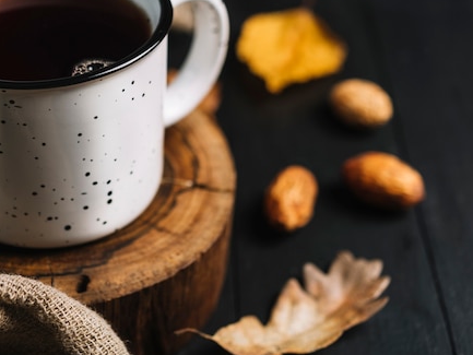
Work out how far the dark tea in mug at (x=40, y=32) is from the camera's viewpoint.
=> approximately 46.0 cm
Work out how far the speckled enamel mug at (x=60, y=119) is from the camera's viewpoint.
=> approximately 42.5 cm
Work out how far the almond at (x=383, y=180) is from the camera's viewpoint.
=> approximately 53.8 cm
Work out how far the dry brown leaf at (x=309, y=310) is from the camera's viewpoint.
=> approximately 49.6 cm
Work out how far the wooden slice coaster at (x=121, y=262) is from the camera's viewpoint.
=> approximately 46.2 cm
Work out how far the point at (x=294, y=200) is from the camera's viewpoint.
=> approximately 53.3 cm
